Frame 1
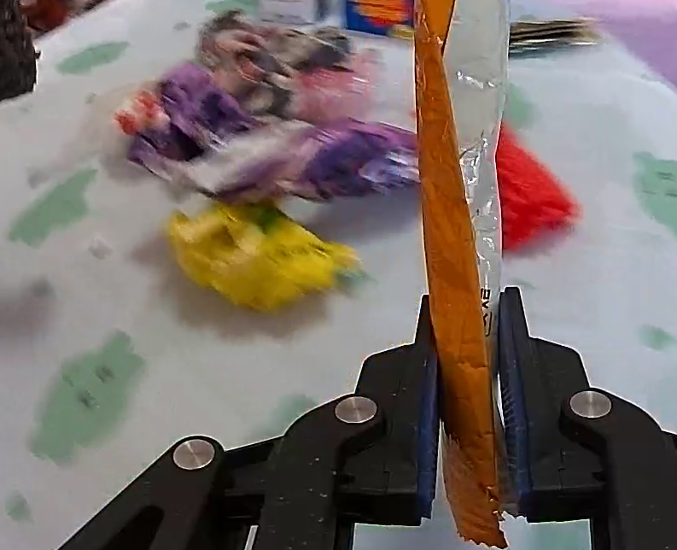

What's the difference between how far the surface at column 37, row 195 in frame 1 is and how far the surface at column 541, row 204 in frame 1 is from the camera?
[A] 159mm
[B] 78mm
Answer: [B]
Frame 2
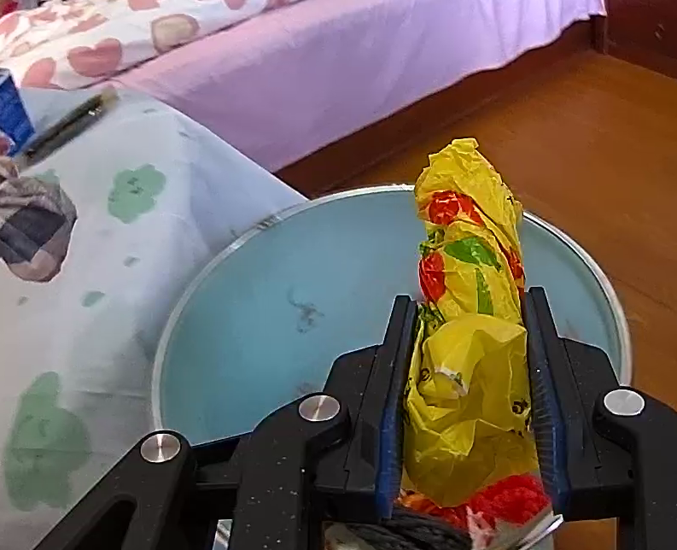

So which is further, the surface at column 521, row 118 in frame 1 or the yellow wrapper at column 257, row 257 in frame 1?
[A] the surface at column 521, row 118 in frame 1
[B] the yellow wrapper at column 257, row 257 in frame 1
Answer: [A]
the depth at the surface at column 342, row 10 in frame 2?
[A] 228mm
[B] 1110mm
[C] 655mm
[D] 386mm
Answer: [B]
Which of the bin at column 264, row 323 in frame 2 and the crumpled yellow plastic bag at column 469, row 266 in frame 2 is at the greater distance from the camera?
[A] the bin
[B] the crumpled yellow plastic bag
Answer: [A]
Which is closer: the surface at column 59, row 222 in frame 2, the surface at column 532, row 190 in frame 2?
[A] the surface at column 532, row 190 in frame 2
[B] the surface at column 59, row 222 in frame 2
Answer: [B]
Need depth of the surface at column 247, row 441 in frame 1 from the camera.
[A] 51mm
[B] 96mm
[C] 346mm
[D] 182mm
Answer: [D]
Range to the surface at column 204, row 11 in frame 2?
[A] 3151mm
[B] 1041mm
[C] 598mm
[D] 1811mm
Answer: [B]
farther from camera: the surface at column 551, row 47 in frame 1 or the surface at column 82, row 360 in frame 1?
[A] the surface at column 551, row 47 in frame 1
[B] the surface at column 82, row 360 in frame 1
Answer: [A]
